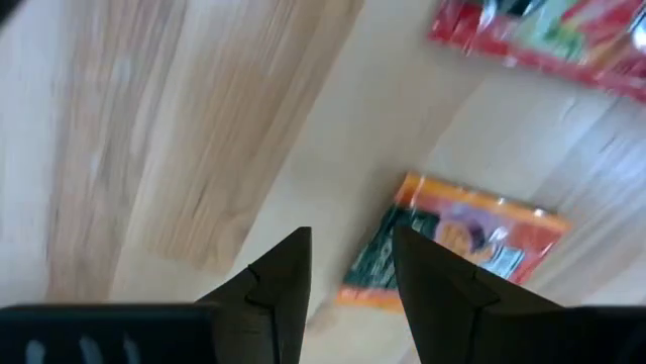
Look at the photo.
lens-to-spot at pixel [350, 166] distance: 11.9 cm.
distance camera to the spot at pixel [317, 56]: 10.0 cm.
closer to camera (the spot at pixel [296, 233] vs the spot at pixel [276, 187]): The spot at pixel [296, 233].
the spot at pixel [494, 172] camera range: 12.0 cm.
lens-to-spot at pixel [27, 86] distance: 10.4 cm.
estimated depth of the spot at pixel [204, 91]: 10.5 cm.
